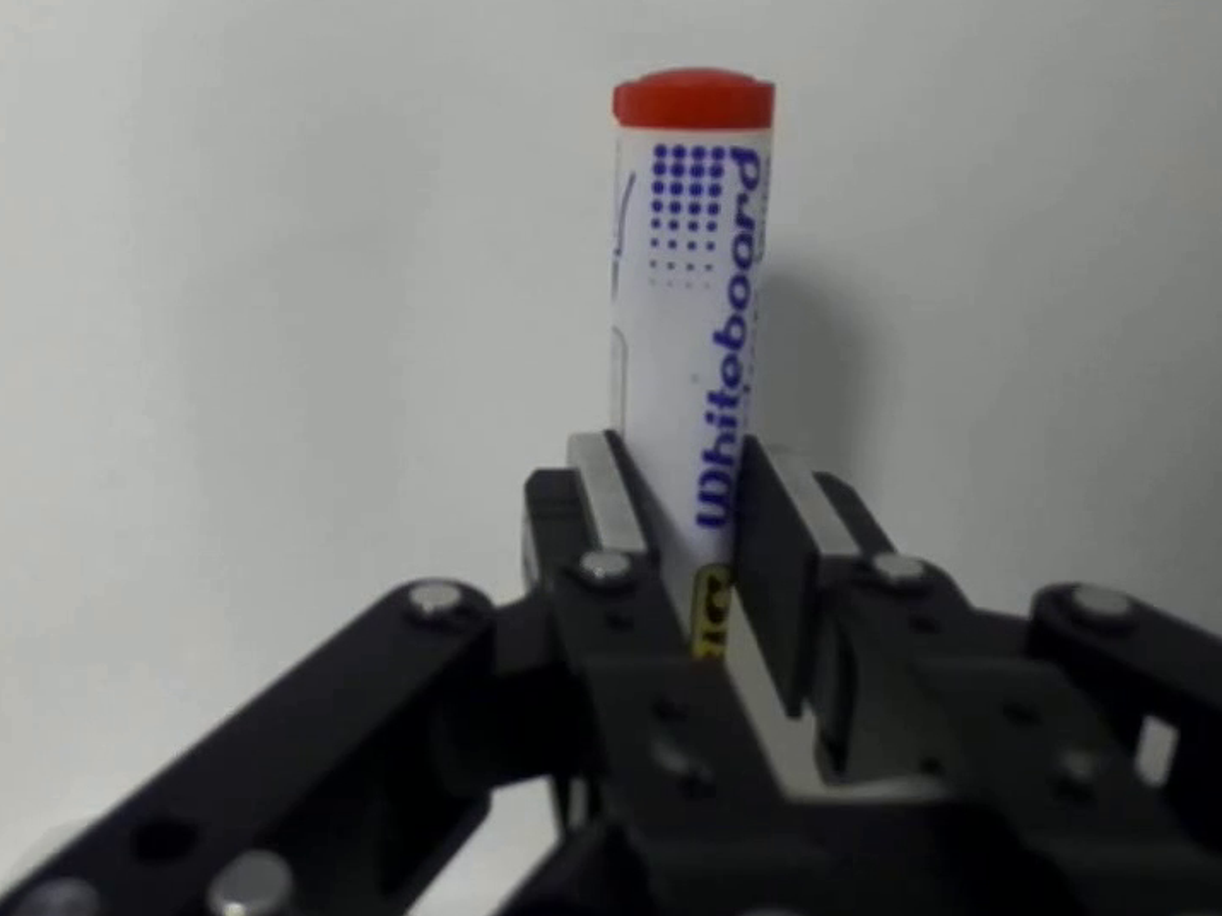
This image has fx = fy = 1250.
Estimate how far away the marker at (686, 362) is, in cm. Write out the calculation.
Physical span ≈ 1.8 cm
Endpoints: (611, 361), (752, 364)
Span in the image = √((752 − 611)² + (364 − 361)²) = 141 px
Distance from the camera = focal length × physical span ÷ span in the image = 1250 × 1.8 ÷ 141 = 16.0 cm
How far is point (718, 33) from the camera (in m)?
0.20
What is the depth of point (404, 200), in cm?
20.6
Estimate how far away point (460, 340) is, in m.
0.21
